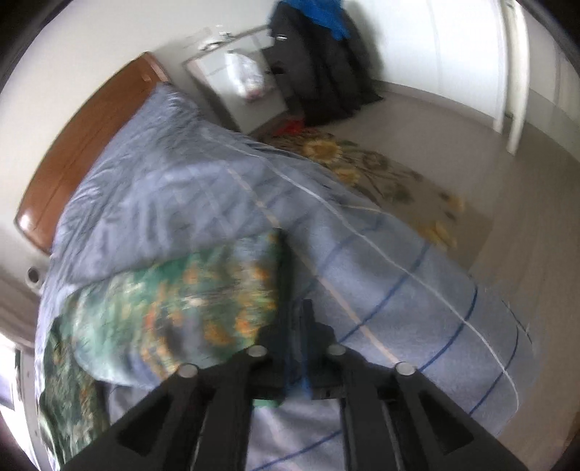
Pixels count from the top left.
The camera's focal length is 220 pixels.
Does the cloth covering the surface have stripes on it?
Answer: Yes, it does.
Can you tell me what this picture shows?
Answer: A shiny green garment with a gold pattern is spread out on a grey-blue striped cloth surface, with dark gripper fingers in front and a floor, a patterned mat and a dark bag or clothing beyond.
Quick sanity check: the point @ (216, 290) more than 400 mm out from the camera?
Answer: No
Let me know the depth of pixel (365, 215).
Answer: 215 mm
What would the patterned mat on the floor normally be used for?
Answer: It is normally used for covering part of the floor and for standing or wiping feet on.
